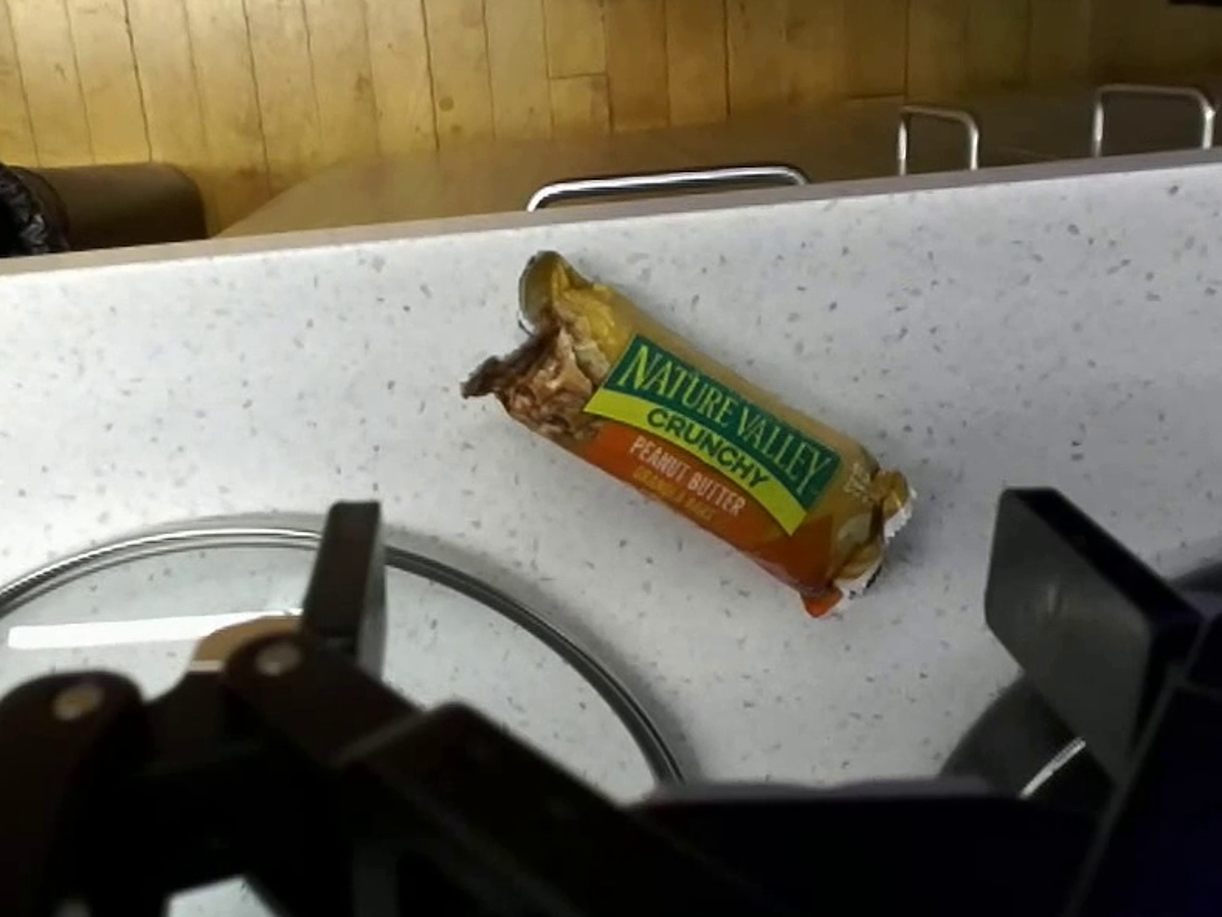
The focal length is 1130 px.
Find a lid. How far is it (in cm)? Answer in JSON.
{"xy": [117, 607], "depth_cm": 34.1}
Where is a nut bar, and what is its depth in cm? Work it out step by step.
Location: (607, 385)
Edge pixels: (530, 336), (880, 558)
Apparent size = √((880 − 530)² + (558 − 336)²) = 414 px
Actual size ≈ 11.3 cm
Distance = focal length × actual size ÷ apparent size = 1130 × 11.3 ÷ 414 = 30.8 cm
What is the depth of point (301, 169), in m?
1.152
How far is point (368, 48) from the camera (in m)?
1.115
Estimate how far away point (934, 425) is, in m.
0.319
